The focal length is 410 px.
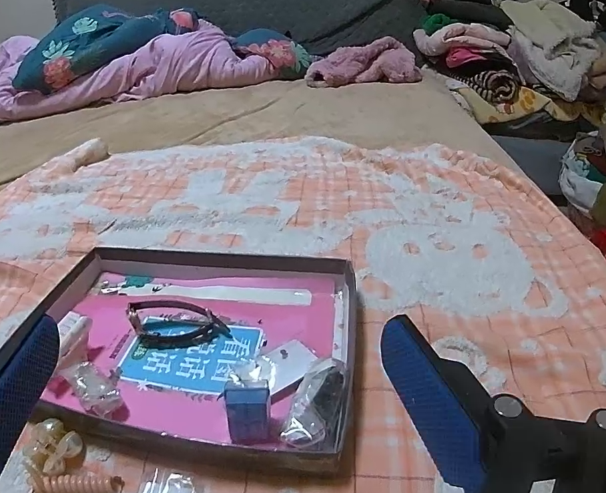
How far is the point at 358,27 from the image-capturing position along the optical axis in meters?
1.816

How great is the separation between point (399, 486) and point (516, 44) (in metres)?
1.696

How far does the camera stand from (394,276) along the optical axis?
458 mm

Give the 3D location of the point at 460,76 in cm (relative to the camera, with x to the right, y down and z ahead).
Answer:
(67.0, -65.7, 148.0)

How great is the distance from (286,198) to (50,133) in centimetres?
98.1

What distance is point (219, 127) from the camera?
1.003 meters

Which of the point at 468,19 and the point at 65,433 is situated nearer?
the point at 65,433

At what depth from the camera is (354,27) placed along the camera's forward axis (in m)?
1.819

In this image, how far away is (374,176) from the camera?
2.336 feet

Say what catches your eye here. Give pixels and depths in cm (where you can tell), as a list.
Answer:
- spiral hair tie (77, 488)
- tray (348, 369): 30.6 cm

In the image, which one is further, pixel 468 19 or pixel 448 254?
pixel 468 19

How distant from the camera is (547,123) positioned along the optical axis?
1393mm

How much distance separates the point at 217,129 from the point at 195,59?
60.9 centimetres

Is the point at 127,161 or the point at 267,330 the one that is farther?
the point at 127,161

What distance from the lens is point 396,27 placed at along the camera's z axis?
1.800 meters

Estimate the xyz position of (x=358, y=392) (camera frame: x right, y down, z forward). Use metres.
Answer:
(0.049, 0.120, 0.323)

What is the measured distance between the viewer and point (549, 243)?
483 millimetres

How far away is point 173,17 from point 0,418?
6.568 feet
